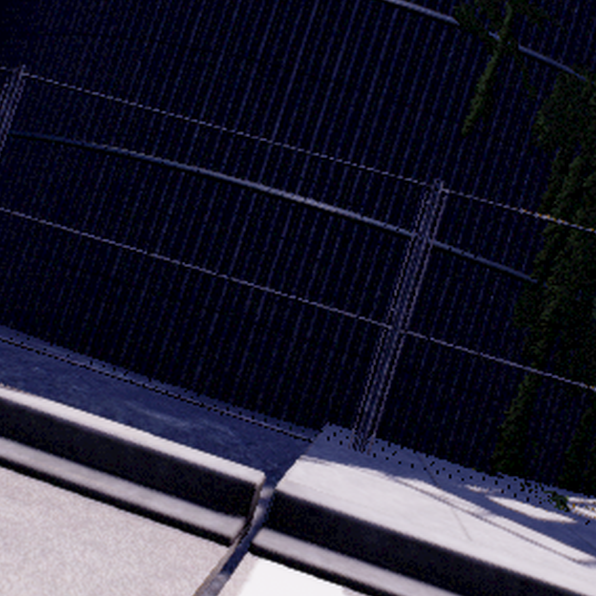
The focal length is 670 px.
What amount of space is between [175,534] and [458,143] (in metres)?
7.51

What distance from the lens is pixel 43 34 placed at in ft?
36.8

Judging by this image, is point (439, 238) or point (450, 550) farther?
point (439, 238)

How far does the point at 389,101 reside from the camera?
9431 millimetres

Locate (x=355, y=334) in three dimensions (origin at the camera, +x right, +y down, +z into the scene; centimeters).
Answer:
(80, 51, 921)

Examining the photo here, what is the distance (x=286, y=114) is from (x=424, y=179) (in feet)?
7.04

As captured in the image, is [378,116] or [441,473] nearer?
[441,473]

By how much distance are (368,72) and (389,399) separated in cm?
458

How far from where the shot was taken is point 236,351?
9.16m

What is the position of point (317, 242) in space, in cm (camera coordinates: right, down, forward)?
(28, -76, 926)

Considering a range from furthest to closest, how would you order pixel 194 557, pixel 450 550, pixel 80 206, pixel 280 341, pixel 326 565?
pixel 80 206
pixel 280 341
pixel 450 550
pixel 326 565
pixel 194 557

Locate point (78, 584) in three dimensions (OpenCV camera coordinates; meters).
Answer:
(-0.83, 1.09, 2.54)

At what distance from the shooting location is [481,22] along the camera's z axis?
9.59m

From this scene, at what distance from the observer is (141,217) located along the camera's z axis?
9621 mm

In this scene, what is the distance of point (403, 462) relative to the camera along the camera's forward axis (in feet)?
23.8

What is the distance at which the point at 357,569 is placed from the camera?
356cm

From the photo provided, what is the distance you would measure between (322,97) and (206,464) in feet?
22.0

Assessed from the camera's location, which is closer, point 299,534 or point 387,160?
point 299,534

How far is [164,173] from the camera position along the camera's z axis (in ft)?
31.6

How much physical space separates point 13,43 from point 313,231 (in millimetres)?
6736

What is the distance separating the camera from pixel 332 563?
353cm

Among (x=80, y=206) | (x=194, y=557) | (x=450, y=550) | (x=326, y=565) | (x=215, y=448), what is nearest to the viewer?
(x=194, y=557)

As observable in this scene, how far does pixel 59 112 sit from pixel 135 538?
8820 mm
